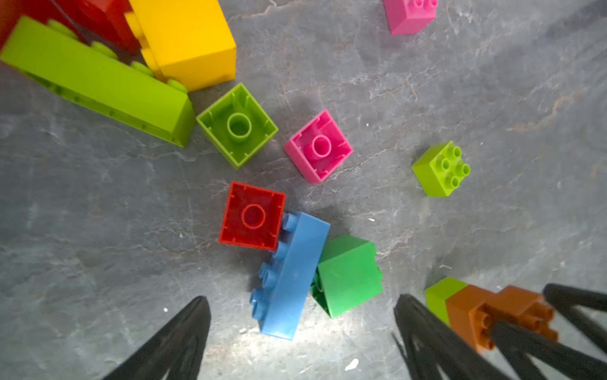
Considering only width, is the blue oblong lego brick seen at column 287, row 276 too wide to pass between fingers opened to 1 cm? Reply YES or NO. YES
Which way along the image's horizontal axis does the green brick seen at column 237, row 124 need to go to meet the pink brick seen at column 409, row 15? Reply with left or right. right
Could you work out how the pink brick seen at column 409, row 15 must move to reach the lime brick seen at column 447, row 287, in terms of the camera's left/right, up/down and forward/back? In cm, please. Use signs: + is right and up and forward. 4.2, -20.7, 1.8
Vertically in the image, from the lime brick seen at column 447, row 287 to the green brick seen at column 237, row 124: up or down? up
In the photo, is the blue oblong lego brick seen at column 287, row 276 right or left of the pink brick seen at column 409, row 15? left
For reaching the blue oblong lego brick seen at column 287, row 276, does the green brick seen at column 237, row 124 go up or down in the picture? down
